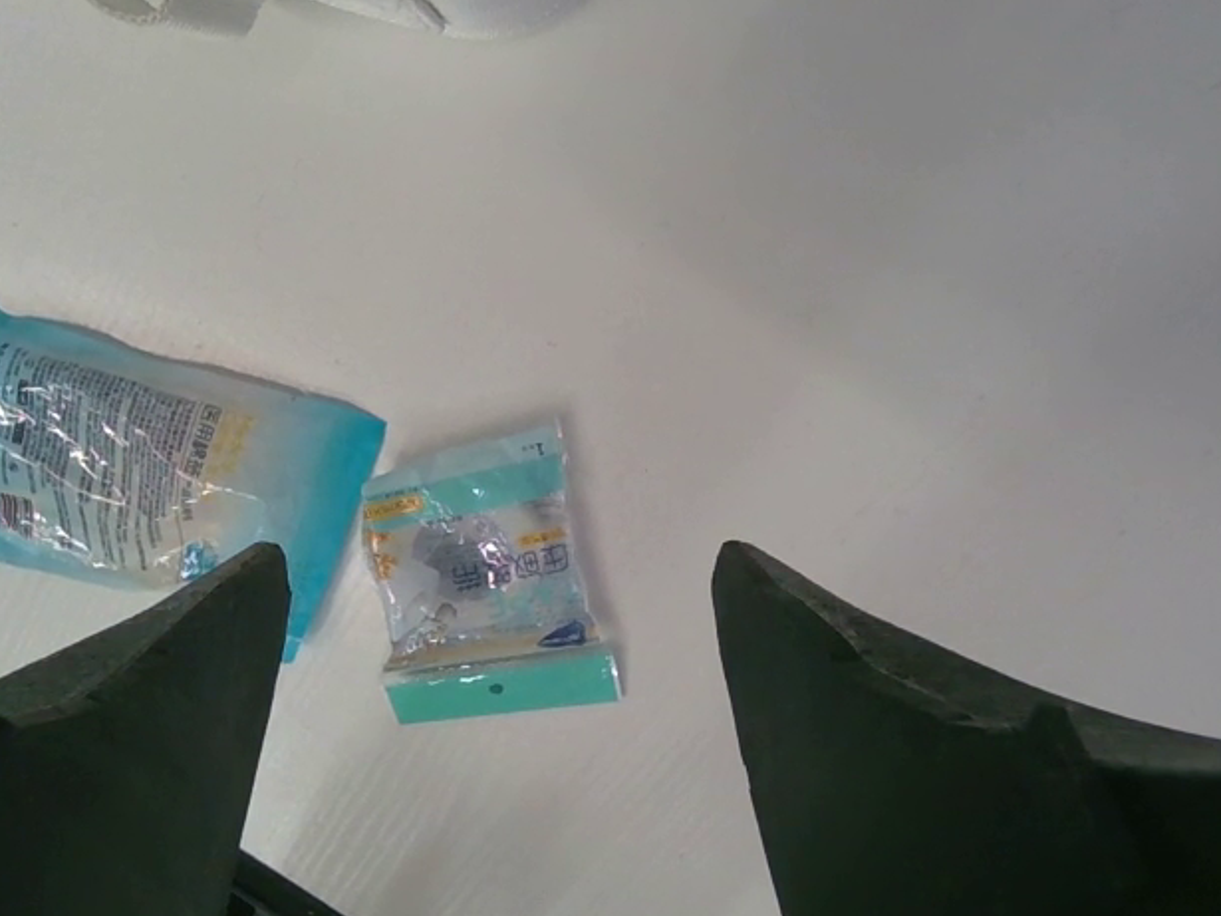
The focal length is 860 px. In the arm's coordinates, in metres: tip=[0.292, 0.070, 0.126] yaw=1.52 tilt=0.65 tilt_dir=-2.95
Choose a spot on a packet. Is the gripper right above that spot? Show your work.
Packet: pixel (84, 459)
Going straight down, the gripper lands at: (570, 416)
Offset right in the picture ≈ -0.155 m
Offset up in the picture ≈ -0.017 m
Picture right, in the arm's axes = (cos(yaw), sin(yaw)) = (cos(1.52), sin(1.52)) = (0.051, 0.999)
Picture up, in the arm's axes = (-sin(yaw), cos(yaw)) = (-0.999, 0.051)
Move = offset right × picture right + offset up × picture up = -0.155 × (0.051, 0.999) + (-0.017) × (-0.999, 0.051) = (0.009, -0.156) m
Target = tip + move = (0.292, 0.070) + (0.009, -0.156) = (0.301, -0.086) m
Length of the move = √(0.009² + (-0.156)²) = 0.156 m
Lined up (within 0.02 m)? 0.156 ≥ 0.02, so no
